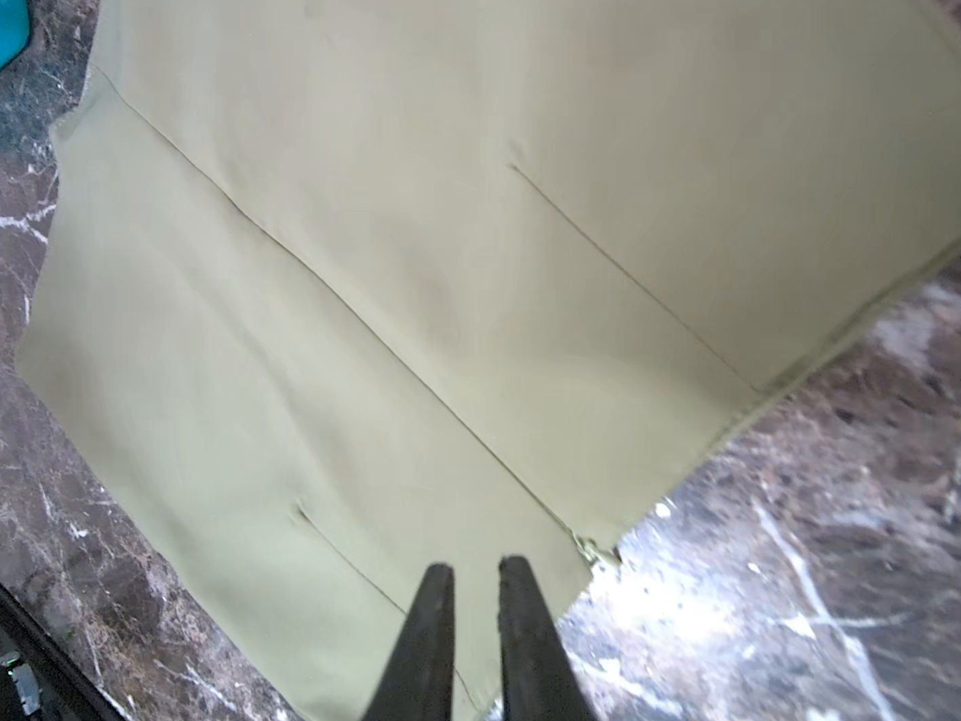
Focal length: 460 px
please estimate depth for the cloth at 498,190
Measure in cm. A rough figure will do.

17 centimetres

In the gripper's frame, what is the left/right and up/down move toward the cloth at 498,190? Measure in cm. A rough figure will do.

1 centimetre right and 5 centimetres up

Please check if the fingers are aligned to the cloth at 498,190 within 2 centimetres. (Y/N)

N

